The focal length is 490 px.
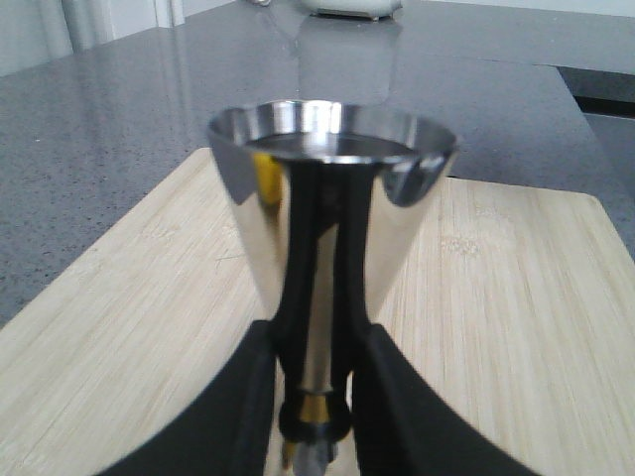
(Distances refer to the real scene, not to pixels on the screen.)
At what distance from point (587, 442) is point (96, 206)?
0.296m

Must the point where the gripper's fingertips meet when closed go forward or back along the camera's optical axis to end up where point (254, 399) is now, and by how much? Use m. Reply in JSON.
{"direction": "back", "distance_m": 0.035}

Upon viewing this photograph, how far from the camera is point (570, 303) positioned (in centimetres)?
22.9

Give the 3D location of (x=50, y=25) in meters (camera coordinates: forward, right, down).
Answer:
(0.609, -0.331, -0.238)

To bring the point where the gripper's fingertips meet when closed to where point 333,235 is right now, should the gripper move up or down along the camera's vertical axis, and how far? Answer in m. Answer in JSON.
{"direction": "up", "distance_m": 0.030}

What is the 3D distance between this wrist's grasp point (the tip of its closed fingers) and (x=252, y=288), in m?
0.118

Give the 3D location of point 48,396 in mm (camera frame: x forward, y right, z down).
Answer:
(177, -96, 64)

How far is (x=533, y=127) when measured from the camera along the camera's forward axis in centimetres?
48.6

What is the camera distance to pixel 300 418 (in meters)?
0.107

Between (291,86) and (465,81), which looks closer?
(291,86)

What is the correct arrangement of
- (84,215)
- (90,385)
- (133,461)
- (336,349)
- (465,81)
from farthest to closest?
1. (465,81)
2. (84,215)
3. (90,385)
4. (336,349)
5. (133,461)

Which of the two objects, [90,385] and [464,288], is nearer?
[90,385]

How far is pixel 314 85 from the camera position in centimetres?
57.3

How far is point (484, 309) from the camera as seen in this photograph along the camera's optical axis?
222mm

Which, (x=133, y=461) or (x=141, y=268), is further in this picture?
(x=141, y=268)

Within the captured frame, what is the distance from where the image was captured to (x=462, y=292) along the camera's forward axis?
0.763 feet

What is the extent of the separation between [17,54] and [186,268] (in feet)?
1.597

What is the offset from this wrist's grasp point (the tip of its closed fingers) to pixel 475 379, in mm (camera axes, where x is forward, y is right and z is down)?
(73, 61, 29)

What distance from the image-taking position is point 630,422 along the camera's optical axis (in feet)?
0.572

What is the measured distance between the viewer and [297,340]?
3.79 inches

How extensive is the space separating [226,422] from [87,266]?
0.194m

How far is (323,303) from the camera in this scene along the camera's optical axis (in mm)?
88

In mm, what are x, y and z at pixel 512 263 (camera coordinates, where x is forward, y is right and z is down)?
(254, 100, 23)

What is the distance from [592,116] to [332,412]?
75.4 centimetres

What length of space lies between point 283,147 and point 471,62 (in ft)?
2.187

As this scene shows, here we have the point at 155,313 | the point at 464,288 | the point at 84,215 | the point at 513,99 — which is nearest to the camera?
the point at 155,313

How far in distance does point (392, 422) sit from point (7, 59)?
2.107 feet
